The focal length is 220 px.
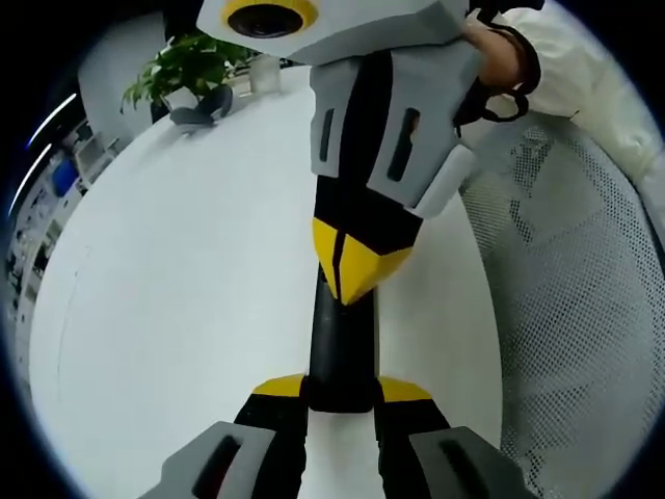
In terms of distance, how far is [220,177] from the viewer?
0.239 m

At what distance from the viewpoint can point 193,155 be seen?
0.287 m

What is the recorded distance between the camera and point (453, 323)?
0.143 meters

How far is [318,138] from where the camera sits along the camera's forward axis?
0.331 feet

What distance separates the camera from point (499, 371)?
12.0cm

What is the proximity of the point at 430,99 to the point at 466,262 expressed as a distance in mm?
149

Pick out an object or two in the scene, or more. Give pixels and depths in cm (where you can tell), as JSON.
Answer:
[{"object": "slim black remote", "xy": [342, 343], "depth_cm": 11.9}, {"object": "potted plant", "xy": [182, 63]}, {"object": "grey mesh chair", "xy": [582, 312]}, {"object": "white round table", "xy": [166, 290], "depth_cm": 15.5}]

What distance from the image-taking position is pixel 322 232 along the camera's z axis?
4.67 inches

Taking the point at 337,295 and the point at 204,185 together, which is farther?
the point at 204,185

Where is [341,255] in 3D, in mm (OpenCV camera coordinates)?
(-1, -6, 117)

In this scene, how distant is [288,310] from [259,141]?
0.280m

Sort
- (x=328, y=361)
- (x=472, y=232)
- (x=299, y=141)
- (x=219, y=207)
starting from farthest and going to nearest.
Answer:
(x=299, y=141), (x=219, y=207), (x=472, y=232), (x=328, y=361)

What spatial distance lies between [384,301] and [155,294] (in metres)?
0.210

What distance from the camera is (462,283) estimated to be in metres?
0.159

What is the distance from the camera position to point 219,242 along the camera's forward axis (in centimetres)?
18.2

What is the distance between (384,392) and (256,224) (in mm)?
175

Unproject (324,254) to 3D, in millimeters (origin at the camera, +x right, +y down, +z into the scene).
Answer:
(-10, -7, 122)

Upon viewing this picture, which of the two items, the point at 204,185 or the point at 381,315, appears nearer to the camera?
the point at 381,315
